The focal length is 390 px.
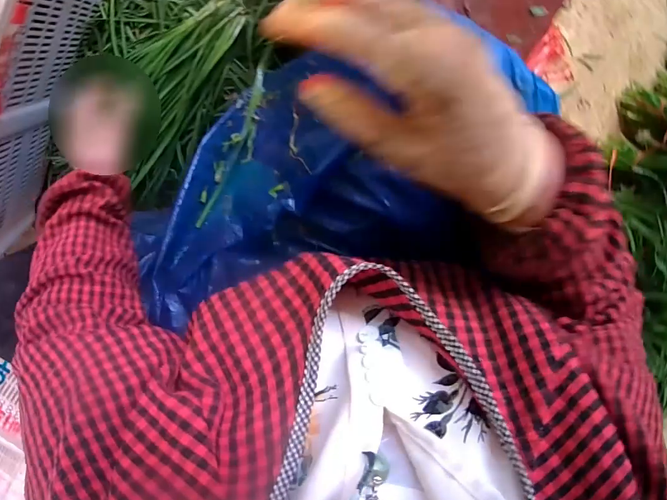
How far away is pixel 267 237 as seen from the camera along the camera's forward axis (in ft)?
1.128

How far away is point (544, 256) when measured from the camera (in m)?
0.187

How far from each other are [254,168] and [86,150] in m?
0.212

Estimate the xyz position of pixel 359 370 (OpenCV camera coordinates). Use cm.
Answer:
(1.6, 6.6, 20.8)

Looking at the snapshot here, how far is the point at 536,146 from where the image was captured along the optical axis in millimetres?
176

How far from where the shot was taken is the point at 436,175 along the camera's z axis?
0.593ft

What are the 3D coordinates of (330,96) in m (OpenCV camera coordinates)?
(0.001, -0.073, 0.177)

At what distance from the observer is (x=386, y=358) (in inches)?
8.48

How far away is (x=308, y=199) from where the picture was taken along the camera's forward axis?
34.4 centimetres

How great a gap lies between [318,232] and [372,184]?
0.067 m

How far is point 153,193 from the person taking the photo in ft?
2.032

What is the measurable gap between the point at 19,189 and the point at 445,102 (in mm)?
664

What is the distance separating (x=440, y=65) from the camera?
147 millimetres

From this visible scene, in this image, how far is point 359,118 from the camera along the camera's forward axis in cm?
17.6

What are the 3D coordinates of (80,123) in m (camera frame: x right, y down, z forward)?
(-0.286, -0.150, 0.362)
